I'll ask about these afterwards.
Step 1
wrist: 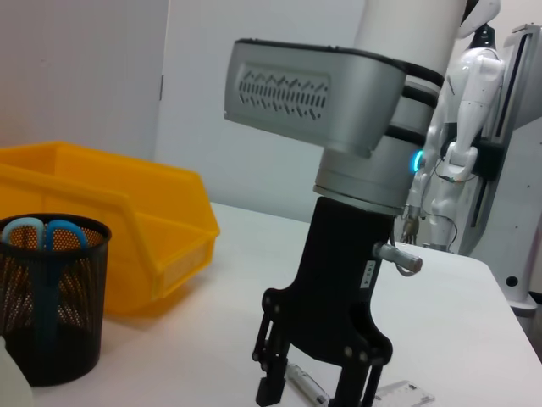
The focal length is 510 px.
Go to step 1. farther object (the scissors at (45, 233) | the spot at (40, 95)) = spot at (40, 95)
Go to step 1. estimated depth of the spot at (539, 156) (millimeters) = 1971
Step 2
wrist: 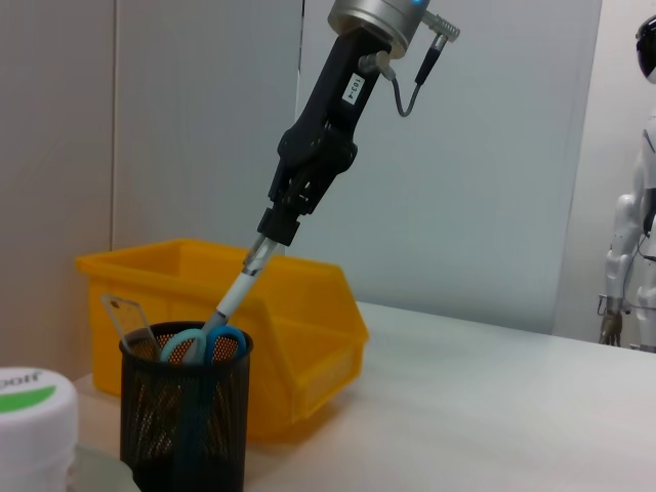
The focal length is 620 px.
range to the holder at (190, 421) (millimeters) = 374
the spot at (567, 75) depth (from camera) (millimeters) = 814
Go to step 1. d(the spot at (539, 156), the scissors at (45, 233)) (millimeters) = 2018
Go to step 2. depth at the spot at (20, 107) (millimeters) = 477
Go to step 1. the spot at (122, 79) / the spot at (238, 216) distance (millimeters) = 282
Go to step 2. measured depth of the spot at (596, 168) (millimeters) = 2485
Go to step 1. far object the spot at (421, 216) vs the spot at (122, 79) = spot at (421, 216)
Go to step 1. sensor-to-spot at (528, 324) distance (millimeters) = 2151
